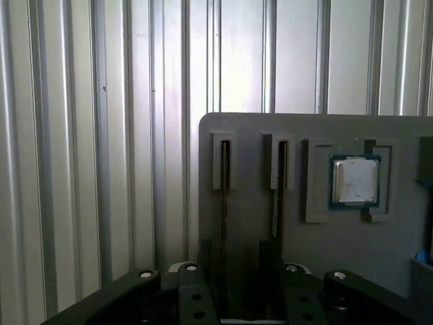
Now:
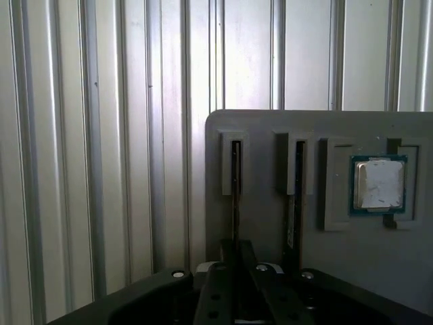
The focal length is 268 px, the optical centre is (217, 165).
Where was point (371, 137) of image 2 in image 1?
[351, 139]
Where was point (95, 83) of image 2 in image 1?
[104, 87]
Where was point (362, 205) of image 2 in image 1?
[340, 199]
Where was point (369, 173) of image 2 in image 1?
[346, 171]
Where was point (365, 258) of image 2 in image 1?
[344, 247]
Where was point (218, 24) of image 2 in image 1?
[216, 35]
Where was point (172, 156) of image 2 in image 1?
[173, 155]
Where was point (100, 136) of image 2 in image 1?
[108, 136]
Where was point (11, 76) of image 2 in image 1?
[27, 80]
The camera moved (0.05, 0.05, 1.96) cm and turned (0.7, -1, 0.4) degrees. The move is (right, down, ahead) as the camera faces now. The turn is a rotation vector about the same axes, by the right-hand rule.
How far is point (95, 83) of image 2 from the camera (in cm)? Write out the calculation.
In image 1: (104, 87)
Lens distortion: small
With the camera's turn undone = (104, 87) rotated by (-0.7, 1, -0.4) degrees = (109, 92)
Parallax in x = 109 - 95 = 14 px
Pixels from centre = 109 - 217 = -108 px
Depth = (focal length * move right - pixels from centre * move ahead) / parallax = (268 * 0.05 - (-108) * 1.96) / 14 = (13.4 - (-211.68)) / 14 = 225.08 / 14 = 16.1 cm
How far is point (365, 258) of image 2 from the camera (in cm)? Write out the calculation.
In image 1: (344, 247)
Lens distortion: small
With the camera's turn undone = (344, 247) rotated by (-0.7, 1, -0.4) degrees = (351, 250)
Parallax in x = 351 - 365 = -14 px
Pixels from centre = 351 - 217 = 134 px
Depth = (focal length * move right - pixels from centre * move ahead) / parallax = (268 * 0.05 - 134 * 1.96) / (-14) = (13.4 - 262.64) / (-14) = -249.24 / (-14) = 17.8 cm
